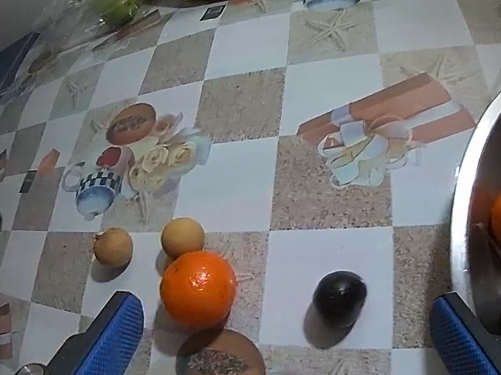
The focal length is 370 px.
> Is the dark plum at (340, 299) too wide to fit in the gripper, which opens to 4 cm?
No
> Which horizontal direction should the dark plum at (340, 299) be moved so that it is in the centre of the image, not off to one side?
Left
